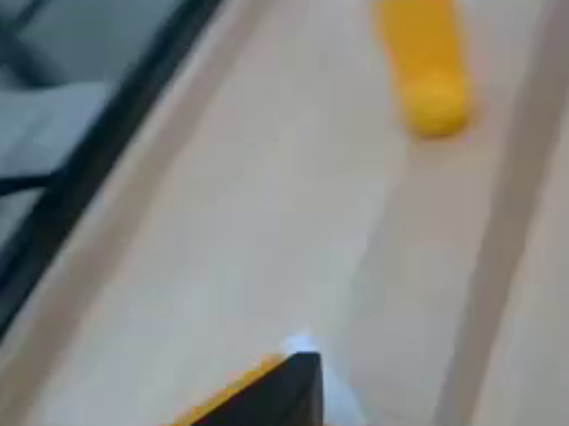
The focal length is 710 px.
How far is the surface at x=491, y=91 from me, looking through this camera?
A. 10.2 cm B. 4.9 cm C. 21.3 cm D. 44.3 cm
C
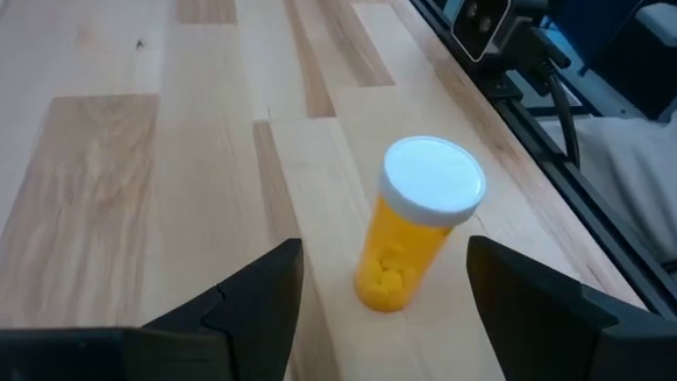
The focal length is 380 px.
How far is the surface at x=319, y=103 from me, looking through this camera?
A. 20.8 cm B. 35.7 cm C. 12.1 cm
A
